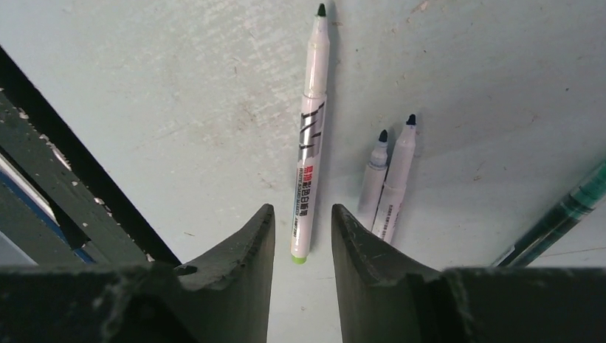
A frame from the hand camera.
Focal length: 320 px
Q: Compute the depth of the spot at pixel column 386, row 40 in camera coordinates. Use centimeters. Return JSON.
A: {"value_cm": 11.5}
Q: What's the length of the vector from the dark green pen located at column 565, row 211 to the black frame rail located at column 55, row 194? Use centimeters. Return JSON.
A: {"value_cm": 28.7}
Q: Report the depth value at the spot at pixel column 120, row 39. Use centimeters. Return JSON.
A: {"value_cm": 14.0}
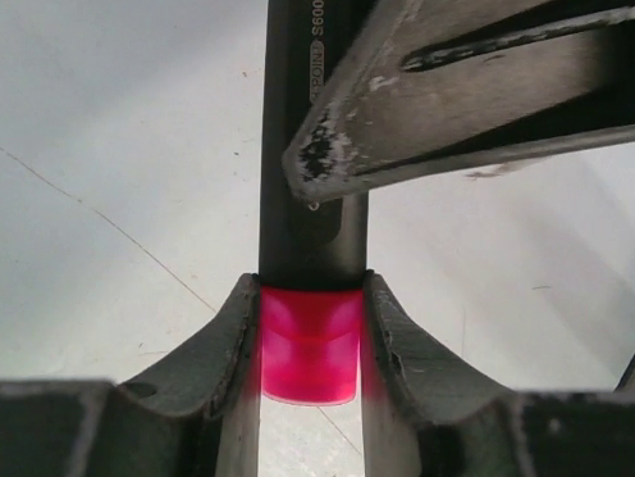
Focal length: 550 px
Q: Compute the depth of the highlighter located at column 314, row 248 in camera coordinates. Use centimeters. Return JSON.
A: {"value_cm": 13.3}
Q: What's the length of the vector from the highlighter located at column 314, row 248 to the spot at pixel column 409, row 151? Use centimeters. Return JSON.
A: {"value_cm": 3.4}
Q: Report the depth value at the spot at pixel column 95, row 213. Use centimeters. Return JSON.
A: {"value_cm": 25.7}
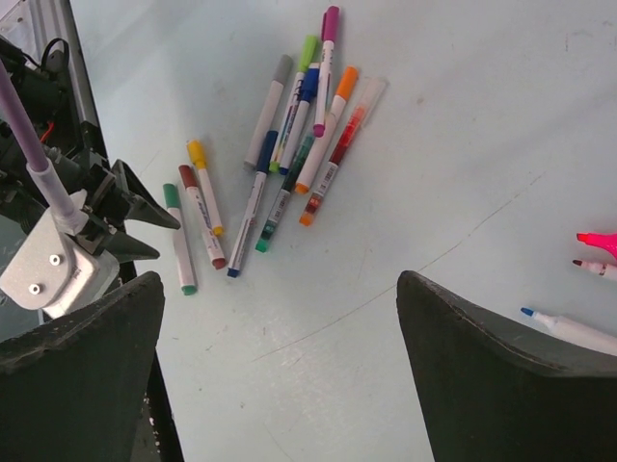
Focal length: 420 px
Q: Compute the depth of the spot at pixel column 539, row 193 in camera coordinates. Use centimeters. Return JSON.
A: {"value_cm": 29.6}
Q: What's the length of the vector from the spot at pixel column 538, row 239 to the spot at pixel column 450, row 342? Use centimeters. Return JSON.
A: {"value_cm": 22.2}
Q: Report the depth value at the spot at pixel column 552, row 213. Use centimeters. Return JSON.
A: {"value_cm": 29.0}
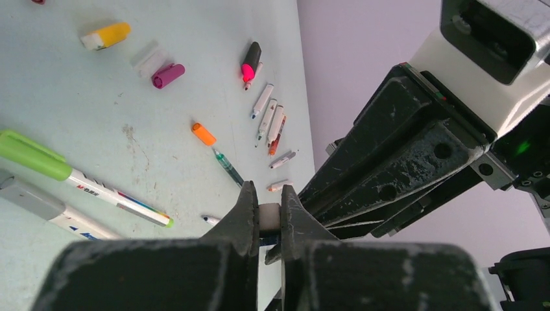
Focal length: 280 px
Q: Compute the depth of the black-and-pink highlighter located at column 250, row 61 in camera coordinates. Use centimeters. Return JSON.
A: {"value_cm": 42.6}
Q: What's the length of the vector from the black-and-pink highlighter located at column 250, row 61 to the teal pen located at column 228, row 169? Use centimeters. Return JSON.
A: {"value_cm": 17.7}
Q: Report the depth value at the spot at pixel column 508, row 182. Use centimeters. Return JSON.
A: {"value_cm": 12.8}
